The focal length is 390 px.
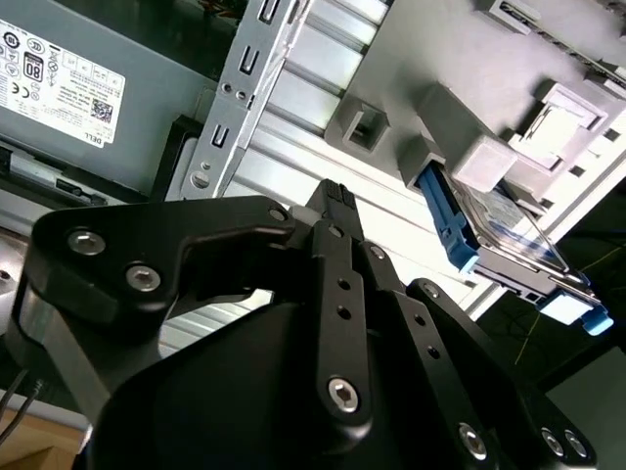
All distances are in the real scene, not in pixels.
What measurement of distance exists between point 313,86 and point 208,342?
11.93 inches

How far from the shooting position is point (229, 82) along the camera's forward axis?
170 mm

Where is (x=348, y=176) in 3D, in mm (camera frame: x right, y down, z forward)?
(36, -55, 381)

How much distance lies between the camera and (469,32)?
302 millimetres

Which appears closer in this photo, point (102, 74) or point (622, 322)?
point (102, 74)

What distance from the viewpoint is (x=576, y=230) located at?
1.18 meters

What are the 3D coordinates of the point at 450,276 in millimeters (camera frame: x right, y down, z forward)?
(159, 50, 442)

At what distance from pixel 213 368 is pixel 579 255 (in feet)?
5.34

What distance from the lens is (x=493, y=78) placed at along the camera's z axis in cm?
31.9

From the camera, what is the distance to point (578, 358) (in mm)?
1616

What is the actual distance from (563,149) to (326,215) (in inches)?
12.18

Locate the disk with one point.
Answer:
(509, 230)

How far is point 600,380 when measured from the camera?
1.54 metres

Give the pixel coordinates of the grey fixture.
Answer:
(460, 109)

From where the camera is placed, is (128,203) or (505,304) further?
(505,304)

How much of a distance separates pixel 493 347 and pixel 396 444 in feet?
0.16

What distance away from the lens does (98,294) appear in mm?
66

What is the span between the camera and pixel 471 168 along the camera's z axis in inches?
8.50

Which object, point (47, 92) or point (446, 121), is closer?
point (47, 92)
